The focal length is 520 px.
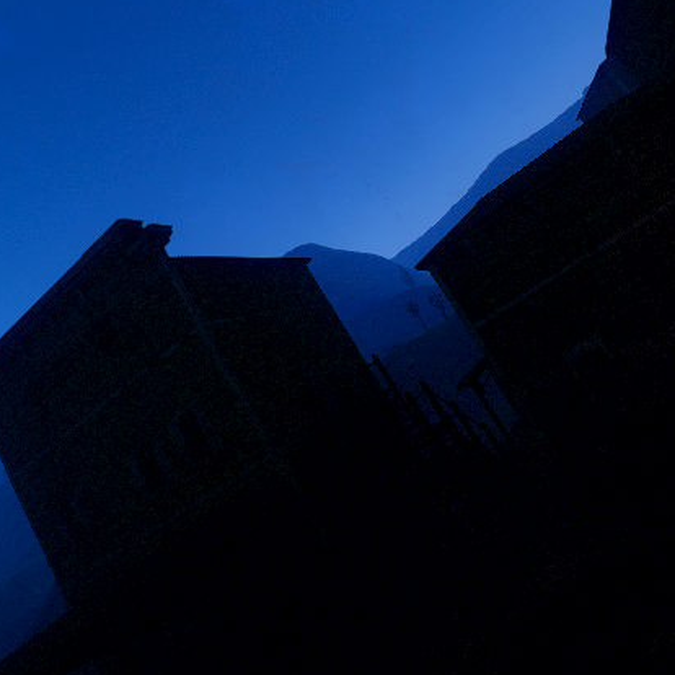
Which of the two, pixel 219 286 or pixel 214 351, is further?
pixel 219 286

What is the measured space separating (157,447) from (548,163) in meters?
13.2

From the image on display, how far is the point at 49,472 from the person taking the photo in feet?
58.7

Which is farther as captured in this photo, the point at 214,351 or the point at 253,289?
the point at 253,289

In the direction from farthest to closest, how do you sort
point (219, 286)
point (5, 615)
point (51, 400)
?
point (5, 615), point (51, 400), point (219, 286)

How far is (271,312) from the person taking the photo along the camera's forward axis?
1769cm

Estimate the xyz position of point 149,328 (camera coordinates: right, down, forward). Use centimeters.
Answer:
(-547, -34, 1534)

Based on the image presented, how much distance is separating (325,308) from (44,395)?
10199mm

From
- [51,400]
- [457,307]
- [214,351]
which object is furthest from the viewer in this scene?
[51,400]

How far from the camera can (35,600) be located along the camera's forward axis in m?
52.3

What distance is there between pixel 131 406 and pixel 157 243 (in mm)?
4981

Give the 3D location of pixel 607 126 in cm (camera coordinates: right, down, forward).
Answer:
(618, -488, 1141)

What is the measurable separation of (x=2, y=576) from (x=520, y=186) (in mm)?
76716

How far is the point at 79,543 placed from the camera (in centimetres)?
1768

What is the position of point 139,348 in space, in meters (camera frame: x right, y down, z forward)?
(-5.82, 0.23, 15.58)

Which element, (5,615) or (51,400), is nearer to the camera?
(51,400)

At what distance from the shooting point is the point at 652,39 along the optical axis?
48.7 ft

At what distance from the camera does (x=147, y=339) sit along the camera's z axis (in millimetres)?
15417

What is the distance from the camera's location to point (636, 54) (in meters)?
16.8

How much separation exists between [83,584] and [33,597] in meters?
44.3

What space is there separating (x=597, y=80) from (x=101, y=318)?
98.0 feet

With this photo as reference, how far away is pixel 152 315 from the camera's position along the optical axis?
15230 mm

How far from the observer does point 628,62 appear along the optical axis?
1805cm
